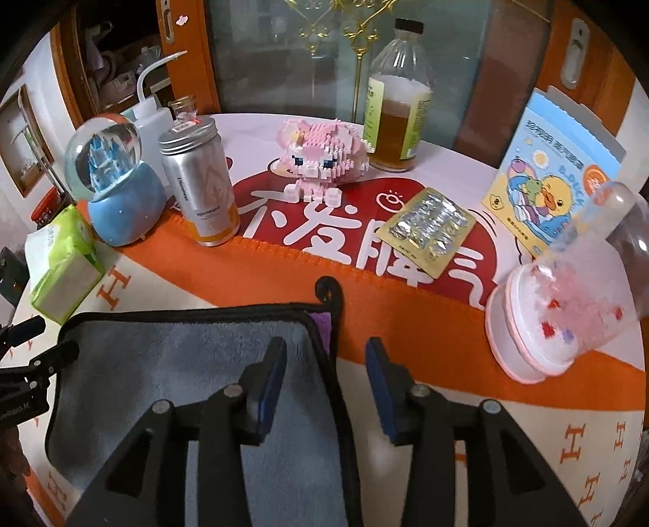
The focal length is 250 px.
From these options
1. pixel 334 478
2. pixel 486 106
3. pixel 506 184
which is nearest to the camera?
pixel 334 478

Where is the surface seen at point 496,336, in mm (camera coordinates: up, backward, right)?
(-47, -165, 140)

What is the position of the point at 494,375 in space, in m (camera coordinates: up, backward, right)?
(-0.081, -0.160, 0.140)

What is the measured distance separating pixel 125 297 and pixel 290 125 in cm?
23.3

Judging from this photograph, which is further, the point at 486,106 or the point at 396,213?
the point at 486,106

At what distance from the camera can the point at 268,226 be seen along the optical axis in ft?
0.771

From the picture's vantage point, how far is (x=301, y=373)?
14.8cm

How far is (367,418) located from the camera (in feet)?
0.489

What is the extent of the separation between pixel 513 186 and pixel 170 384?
0.387 meters

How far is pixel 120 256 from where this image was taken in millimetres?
214

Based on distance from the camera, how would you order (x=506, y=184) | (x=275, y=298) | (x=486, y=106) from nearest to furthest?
(x=275, y=298) < (x=506, y=184) < (x=486, y=106)

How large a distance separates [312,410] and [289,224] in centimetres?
16.9

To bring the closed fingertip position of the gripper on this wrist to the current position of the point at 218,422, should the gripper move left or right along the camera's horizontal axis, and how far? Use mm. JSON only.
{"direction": "left", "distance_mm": 33}

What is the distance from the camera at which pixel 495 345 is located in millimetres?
165

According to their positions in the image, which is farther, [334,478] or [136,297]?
[136,297]

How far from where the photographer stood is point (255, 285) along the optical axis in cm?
20.0

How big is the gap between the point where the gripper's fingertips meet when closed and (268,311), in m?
0.058

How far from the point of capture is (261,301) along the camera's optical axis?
7.58 inches

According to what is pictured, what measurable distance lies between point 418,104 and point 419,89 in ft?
0.060

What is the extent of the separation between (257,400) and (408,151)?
0.964 ft

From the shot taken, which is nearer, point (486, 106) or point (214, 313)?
point (214, 313)

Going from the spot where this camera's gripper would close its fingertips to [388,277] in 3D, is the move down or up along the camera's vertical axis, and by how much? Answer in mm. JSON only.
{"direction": "up", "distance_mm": 38}

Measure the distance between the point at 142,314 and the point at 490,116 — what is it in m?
0.571

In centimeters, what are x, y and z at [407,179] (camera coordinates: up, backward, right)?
(12.5, -28.2, 10.2)

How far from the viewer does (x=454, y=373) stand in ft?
0.537

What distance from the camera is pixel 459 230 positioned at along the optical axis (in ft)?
0.762

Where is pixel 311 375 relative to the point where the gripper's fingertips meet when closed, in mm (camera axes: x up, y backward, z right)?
(-24, -18, -10)
